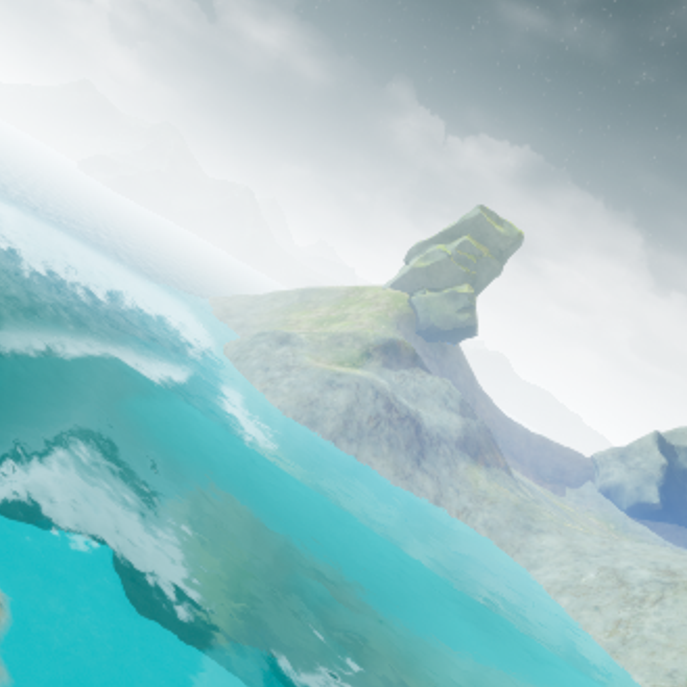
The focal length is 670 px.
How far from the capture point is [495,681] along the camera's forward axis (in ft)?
109

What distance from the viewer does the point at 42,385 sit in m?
45.0

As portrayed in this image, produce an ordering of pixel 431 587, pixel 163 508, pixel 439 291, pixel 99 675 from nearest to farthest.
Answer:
pixel 99 675 < pixel 163 508 < pixel 431 587 < pixel 439 291

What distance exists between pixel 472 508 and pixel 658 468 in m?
28.9

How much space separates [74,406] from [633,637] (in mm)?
33207

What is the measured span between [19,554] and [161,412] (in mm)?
26228

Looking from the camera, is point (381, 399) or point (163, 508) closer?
point (163, 508)

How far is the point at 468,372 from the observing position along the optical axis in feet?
251

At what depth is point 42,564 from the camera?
1586 cm

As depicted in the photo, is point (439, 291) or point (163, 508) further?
point (439, 291)

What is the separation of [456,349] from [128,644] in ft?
209

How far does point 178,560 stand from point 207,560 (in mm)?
1554

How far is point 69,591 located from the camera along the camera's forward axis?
15573mm

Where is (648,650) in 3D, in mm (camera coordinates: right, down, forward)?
(14118, 14409, 37690)

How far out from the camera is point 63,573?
633 inches

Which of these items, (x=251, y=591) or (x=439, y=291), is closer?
(x=251, y=591)

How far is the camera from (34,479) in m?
32.1

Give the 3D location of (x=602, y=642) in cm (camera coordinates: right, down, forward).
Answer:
(1235, 1452, 3854)

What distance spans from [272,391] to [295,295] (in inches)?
1257

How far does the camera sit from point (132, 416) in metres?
40.3

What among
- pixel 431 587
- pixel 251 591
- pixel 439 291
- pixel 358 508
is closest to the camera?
pixel 251 591

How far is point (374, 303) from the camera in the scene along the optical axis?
238ft

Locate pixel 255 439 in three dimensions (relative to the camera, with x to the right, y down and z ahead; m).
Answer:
(-5.81, 5.84, 42.76)
